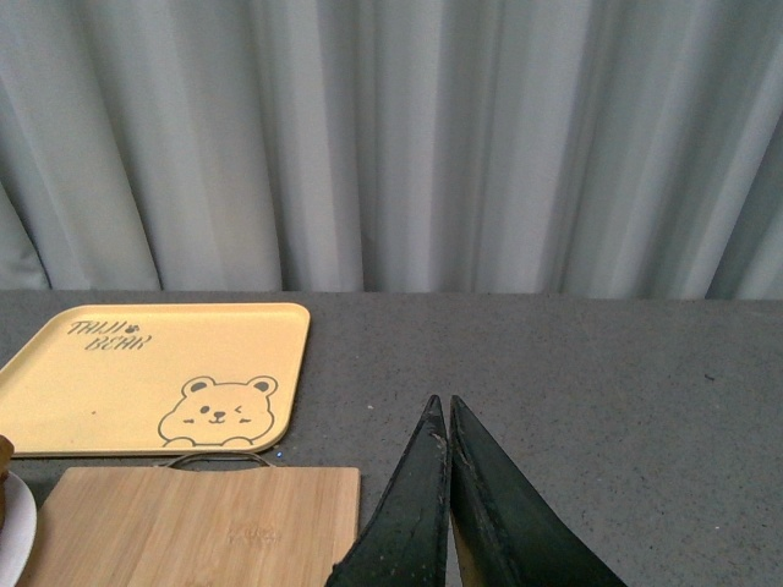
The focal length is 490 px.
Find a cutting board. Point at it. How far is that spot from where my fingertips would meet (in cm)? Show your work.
Where the fingertips would meet: pixel (430, 408), depth ≈ 10.0 cm
Cutting board: pixel (273, 526), depth ≈ 34.7 cm
Ahead = object depth − fingertip depth = 34.7 − 10.0 = 24.7 cm
Right of the fingertips ≈ -9.3 cm
Down from the fingertips ≈ 14.0 cm
Total distance = √(ahead² + right² + down²) = √(24.7² + (-9.3)² + 14.0²) = 29.9 cm
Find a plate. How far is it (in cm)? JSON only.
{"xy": [20, 520], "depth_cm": 33.7}
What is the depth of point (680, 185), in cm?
59.6
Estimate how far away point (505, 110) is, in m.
0.555
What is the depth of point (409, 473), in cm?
7.6
